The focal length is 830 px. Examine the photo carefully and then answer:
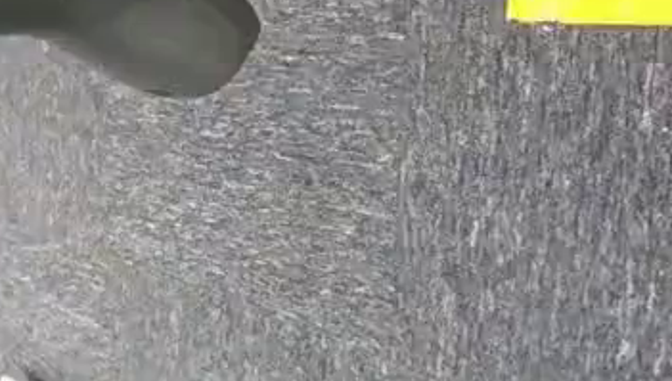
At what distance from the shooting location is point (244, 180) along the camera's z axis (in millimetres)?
880

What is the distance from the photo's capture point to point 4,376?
137.6cm

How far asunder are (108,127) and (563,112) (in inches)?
24.37

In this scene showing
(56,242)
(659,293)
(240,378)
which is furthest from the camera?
(56,242)

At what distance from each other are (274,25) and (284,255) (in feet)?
0.753

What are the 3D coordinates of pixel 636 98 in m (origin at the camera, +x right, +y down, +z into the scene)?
(0.202, -0.061, 0.588)

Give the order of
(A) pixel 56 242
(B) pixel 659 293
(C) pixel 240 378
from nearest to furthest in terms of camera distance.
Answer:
(B) pixel 659 293 → (C) pixel 240 378 → (A) pixel 56 242

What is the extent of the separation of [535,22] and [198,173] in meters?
0.434

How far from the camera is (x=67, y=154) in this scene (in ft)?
3.681

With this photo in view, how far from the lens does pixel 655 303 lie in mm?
595

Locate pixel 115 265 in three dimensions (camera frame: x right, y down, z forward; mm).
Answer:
(-295, 100, 1080)

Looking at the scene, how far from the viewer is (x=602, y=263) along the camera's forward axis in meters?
0.618

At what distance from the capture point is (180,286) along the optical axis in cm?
98.2

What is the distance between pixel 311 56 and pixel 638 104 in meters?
0.313

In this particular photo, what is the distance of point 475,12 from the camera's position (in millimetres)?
667

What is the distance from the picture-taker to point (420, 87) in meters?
0.712

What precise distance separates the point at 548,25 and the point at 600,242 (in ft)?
0.530

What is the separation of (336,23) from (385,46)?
0.061 m

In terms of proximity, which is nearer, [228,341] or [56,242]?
[228,341]

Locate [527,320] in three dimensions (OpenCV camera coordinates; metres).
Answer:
(0.150, 0.104, 0.667)

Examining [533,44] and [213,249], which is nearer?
[533,44]

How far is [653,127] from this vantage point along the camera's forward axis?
1.910 ft
